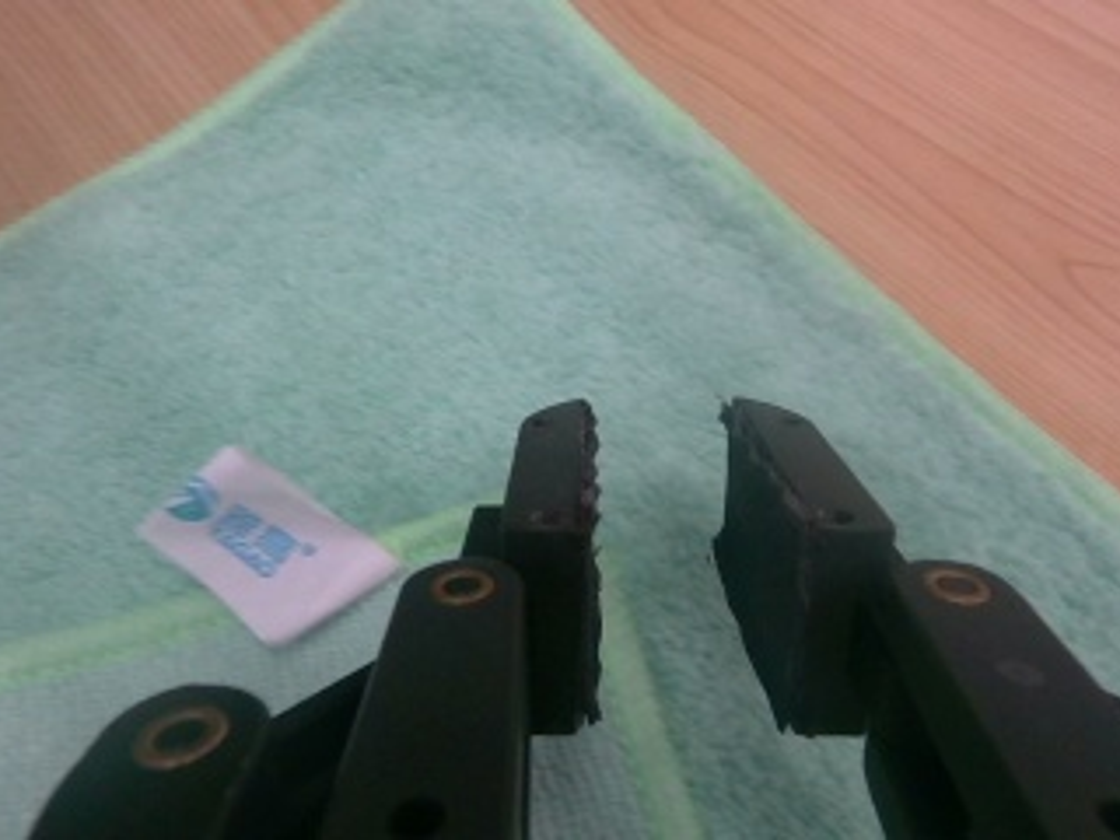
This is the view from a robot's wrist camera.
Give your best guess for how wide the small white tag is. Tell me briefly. The true width of the small white tag is 0.9 inches.
